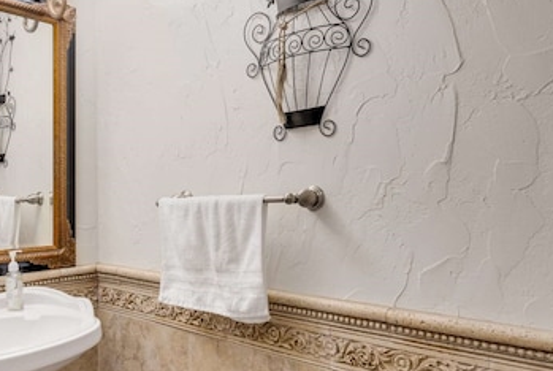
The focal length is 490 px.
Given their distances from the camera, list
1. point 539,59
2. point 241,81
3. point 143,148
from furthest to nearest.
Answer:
point 143,148 → point 241,81 → point 539,59

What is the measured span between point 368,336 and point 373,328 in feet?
0.08

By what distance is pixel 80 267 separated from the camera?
170 cm

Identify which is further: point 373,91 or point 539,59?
point 373,91

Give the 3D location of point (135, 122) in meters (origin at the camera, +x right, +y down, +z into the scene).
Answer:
(-0.48, -0.21, 1.64)

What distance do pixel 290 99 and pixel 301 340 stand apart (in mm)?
588

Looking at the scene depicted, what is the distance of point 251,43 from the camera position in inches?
52.1

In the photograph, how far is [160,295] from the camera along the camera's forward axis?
1.31 meters

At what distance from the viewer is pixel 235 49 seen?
136 cm

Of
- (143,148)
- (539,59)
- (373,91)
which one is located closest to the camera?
(539,59)

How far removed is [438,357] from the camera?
3.20ft

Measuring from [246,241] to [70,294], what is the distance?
2.79 feet

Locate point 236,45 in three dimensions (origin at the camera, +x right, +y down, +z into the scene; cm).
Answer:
(-11, -38, 136)

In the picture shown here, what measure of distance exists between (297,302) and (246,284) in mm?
131

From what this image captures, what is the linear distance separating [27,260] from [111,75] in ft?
2.34

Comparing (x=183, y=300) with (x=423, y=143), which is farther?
(x=183, y=300)

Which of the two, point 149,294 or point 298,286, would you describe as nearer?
point 298,286

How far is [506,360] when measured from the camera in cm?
90

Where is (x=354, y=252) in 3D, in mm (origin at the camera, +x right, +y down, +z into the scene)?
(170, 153, 1114)

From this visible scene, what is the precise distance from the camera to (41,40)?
1673 millimetres

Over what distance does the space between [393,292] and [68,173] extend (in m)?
1.22

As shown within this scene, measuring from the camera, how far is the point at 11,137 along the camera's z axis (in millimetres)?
1577

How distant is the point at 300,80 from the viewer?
1.21 metres
